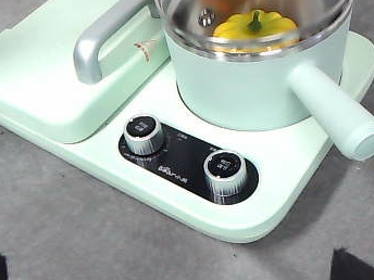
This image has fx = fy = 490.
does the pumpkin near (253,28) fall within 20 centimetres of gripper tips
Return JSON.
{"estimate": false}

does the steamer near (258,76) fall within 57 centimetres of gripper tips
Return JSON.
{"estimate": true}

